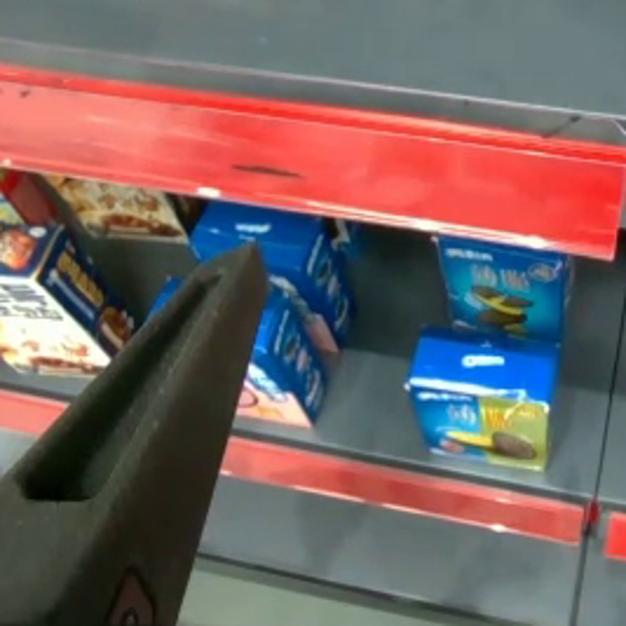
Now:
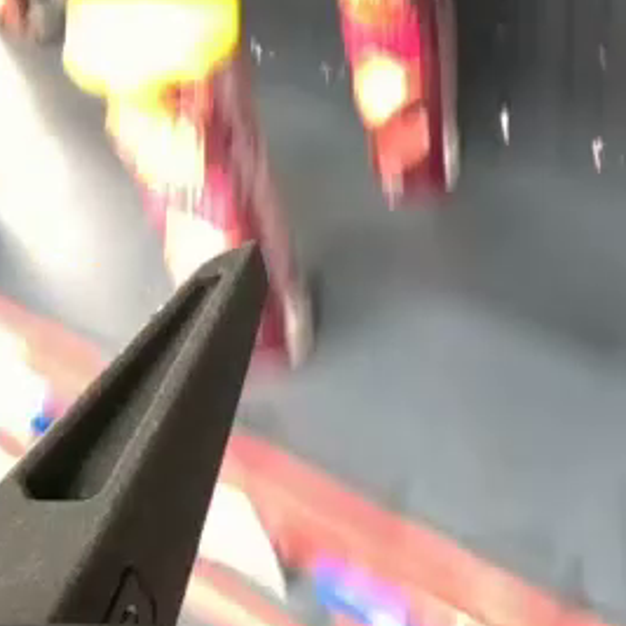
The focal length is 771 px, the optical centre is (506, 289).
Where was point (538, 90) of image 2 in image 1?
out of view
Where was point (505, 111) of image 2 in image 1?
out of view
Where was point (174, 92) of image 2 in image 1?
out of view
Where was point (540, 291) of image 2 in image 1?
out of view
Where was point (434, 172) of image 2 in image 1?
out of view
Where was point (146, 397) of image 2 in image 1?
on the gripper
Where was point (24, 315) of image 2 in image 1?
out of view
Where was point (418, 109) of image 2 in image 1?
out of view
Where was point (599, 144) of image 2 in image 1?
out of view
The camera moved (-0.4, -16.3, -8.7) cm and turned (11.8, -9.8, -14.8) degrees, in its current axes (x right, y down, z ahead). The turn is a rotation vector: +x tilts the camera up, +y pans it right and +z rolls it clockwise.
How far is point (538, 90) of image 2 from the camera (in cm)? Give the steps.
In image 1: out of view, so can't triangulate
Depth by eye: about 56.1 cm
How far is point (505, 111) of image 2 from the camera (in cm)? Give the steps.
In image 1: out of view, so can't triangulate
Depth by eye: about 58.7 cm
